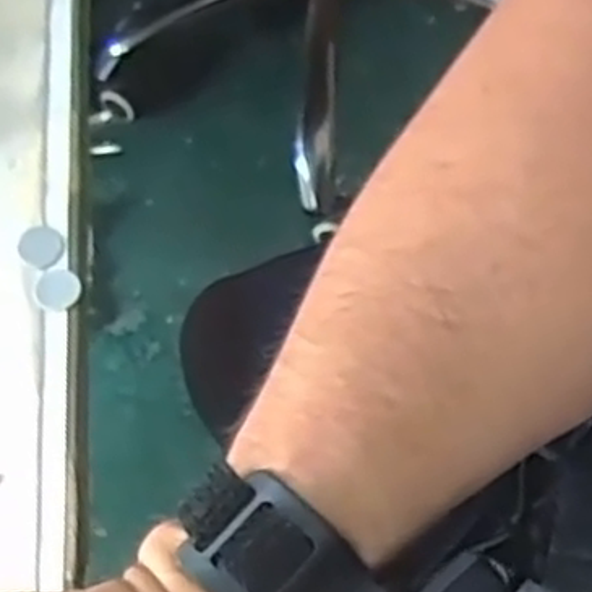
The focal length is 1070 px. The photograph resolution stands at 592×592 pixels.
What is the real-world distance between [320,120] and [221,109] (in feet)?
0.621

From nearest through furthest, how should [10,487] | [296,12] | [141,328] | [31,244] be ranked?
[10,487] → [31,244] → [141,328] → [296,12]

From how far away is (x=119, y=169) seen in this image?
1410mm

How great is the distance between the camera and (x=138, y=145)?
142.3 centimetres

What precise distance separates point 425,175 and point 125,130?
1.181 m

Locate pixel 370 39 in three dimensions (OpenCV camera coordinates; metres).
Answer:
(0.089, -0.312, 1.384)

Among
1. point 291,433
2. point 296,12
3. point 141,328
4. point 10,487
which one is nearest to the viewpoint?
point 291,433

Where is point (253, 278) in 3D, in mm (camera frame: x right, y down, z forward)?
(-27, -11, 689)

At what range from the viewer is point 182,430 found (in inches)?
47.56

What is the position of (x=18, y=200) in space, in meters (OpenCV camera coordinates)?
(-0.110, -0.038, 0.423)

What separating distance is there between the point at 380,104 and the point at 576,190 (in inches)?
45.01

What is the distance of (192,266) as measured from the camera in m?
1.325

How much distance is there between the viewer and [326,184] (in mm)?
1281

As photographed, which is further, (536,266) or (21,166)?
(21,166)

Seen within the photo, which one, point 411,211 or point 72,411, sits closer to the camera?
point 411,211

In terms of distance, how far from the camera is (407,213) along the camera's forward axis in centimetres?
29.9

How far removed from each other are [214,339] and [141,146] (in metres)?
0.780

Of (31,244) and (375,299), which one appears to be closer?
(375,299)

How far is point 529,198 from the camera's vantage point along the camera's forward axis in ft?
0.944

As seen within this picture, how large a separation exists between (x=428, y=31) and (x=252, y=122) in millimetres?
253

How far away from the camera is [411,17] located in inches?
55.13

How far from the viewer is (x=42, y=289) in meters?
0.396

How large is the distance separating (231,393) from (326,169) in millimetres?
629
